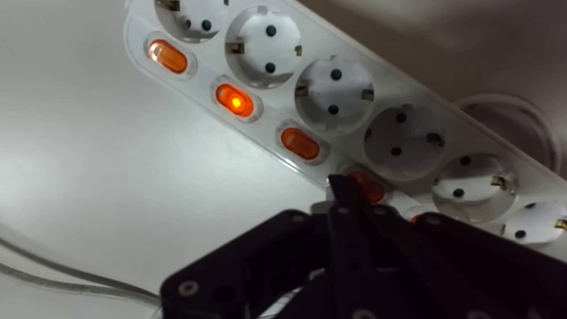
What's the distance to the point at column 425, row 194 from the camera position? Use a full sentence.
Answer: The z-distance from the camera to the point at column 425, row 194 is 17.1 cm.
how far away is the point at column 144, row 238 from the camera in this shot
Use a full sentence.
Answer: The distance from the camera to the point at column 144, row 238 is 26.1 cm.
Could you estimate how far the point at column 407, row 87 is from the camera? Use a full sentence.
Answer: The point at column 407, row 87 sits 15.5 cm from the camera.
Please verify whether the lens is less than 22 cm from the end switch located at column 168, row 56. Yes or no?
Answer: Yes.
